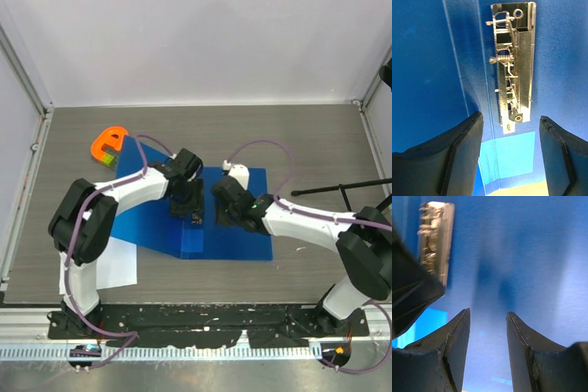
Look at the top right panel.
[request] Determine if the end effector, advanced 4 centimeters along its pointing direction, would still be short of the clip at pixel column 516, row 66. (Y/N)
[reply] N
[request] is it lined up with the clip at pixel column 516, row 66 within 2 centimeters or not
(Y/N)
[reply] N
